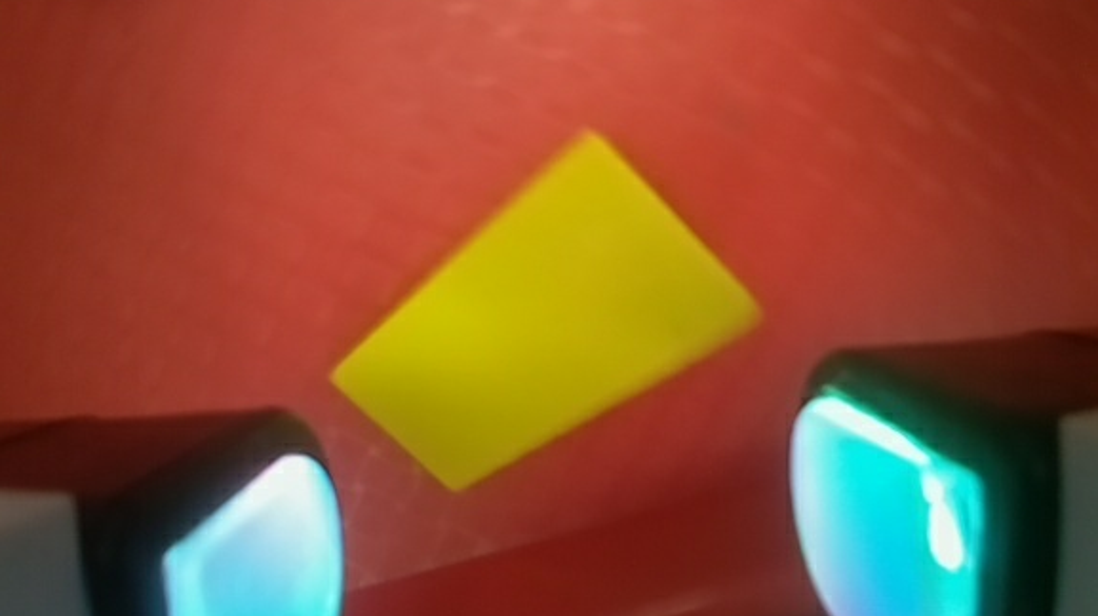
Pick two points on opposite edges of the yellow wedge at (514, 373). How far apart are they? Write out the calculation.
Physical span ~ 6.2 cm
Edge pixels: (420, 463), (678, 218)
Apparent span = sqrt((678 - 420)**2 + (463 - 218)**2) = 356 px
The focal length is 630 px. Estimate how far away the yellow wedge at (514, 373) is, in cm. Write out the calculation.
Distance from the camera = focal length * physical span / apparent span = 630 * 6.2 / 356 = 11.0 cm
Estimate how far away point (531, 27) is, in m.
0.101
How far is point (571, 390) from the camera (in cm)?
10.8
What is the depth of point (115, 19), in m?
0.101
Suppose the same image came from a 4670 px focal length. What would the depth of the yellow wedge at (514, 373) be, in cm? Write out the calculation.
Distance from the camera = focal length * physical span / apparent span = 4670 * 6.2 / 356 = 81.3 cm
